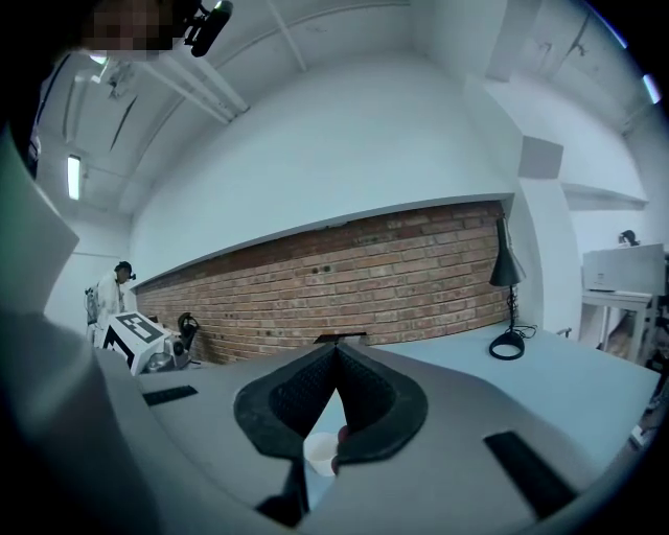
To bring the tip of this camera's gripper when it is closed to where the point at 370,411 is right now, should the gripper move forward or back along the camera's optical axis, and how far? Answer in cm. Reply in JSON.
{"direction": "back", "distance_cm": 4.3}

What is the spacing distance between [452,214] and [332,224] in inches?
25.27

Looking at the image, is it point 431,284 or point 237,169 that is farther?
point 237,169

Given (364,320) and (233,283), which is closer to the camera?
(364,320)

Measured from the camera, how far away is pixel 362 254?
82.0cm

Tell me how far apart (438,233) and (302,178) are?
77.6 cm

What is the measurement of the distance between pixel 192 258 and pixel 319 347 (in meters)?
1.457

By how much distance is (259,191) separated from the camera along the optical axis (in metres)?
0.846

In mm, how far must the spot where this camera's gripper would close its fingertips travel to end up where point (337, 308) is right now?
753

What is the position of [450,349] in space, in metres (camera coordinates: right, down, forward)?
(0.492, 0.366, 0.553)

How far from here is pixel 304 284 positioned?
89.1 cm

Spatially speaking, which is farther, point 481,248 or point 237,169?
point 237,169

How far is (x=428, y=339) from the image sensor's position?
705 millimetres

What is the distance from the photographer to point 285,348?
90.1cm

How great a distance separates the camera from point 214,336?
1077 millimetres

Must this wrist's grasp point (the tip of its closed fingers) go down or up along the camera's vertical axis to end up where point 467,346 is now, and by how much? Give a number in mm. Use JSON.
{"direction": "down", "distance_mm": 300}

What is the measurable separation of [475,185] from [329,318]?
101.5 centimetres

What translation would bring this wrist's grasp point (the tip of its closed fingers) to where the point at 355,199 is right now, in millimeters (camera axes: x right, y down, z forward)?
(94, -367, 595)

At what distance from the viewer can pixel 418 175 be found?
0.632 m

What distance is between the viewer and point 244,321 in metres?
0.994

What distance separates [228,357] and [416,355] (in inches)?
53.62

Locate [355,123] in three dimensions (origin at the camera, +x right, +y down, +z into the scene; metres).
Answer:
(0.107, -0.814, 0.716)

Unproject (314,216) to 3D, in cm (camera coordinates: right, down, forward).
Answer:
(-11.4, -24.1, 74.9)

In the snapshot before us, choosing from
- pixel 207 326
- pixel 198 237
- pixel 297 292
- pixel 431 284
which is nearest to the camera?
pixel 431 284

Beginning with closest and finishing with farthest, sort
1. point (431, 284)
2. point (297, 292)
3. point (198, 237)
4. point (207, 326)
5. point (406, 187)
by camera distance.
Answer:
1. point (406, 187)
2. point (431, 284)
3. point (297, 292)
4. point (198, 237)
5. point (207, 326)

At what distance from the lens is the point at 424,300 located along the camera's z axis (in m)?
0.727

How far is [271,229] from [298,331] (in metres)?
0.612
